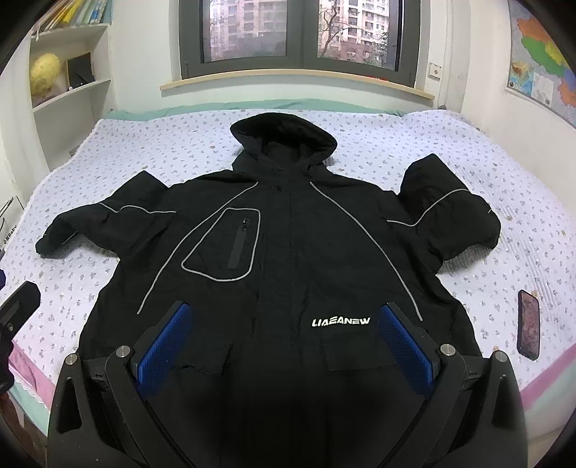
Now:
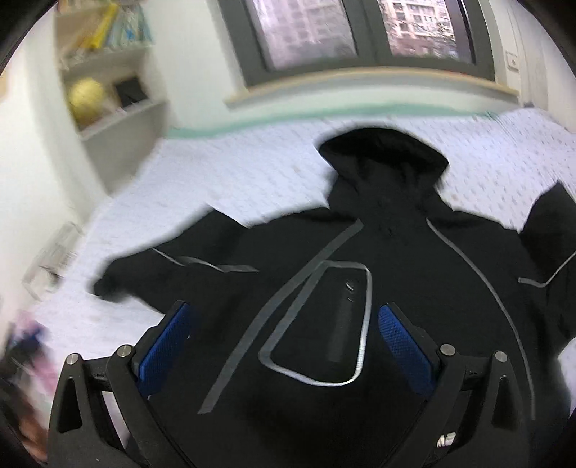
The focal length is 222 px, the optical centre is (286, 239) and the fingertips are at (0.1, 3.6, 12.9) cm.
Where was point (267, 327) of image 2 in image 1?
[182, 247]
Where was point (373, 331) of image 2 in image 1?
[261, 249]
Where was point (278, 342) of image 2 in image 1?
[190, 256]
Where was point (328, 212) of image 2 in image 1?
[232, 175]
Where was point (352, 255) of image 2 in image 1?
[249, 204]
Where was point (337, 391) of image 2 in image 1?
[234, 286]
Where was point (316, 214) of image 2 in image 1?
[223, 177]
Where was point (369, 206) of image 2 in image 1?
[266, 172]
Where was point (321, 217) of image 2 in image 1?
[227, 179]
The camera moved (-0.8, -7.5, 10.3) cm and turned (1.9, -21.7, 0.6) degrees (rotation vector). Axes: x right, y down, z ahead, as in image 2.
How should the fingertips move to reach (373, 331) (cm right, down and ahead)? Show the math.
In image 1: (261, 249)
Lens distortion: too large to triangulate
Estimated depth ~ 20.5 cm
Right of the camera ~ 9.1 cm
Down from the camera ~ 9.6 cm
Offset = (right, down, depth) - fingertips = (9.1, 9.6, 20.5) - (0.1, 3.6, 12.9) = (9.0, 6.0, 7.6) cm
Would the fingertips close on that exact spot? no
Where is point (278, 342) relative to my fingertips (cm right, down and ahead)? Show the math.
In image 1: (190, 256)
Lens distortion: too large to triangulate
Estimated depth ~ 21.8 cm
Right of the camera ~ -0.8 cm
Down from the camera ~ 10.9 cm
Offset = (right, down, depth) - fingertips = (-0.8, 10.9, 21.8) - (0.1, 3.6, 12.9) = (-0.9, 7.3, 8.9) cm
Would the fingertips close on that exact spot? no
